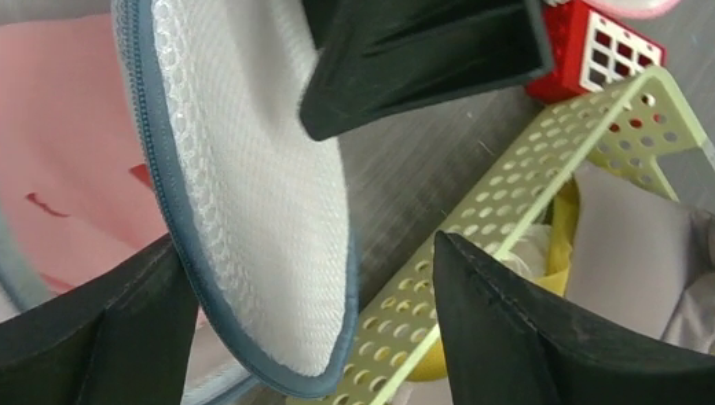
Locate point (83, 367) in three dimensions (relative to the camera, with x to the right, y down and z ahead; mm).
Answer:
(-35, 21, 76)

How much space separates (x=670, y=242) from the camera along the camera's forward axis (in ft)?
1.288

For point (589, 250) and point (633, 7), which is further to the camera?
point (633, 7)

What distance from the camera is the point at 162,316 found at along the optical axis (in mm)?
111

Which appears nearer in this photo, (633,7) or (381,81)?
(381,81)

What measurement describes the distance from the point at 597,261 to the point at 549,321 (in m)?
0.296

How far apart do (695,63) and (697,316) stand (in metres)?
0.238

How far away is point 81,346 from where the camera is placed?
0.076 metres

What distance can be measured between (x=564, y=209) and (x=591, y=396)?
1.104 ft

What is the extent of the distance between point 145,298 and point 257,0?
0.397 feet

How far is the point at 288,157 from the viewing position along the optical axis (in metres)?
0.194

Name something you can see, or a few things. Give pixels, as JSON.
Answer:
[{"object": "pink bra", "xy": [52, 158]}]

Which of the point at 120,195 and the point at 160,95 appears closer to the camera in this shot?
the point at 160,95

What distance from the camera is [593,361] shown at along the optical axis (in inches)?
2.67

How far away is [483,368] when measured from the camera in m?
0.104

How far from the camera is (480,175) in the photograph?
0.392 m

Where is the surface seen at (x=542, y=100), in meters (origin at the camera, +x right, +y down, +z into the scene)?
(0.127, -0.071, 0.415)

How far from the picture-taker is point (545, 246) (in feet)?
1.247
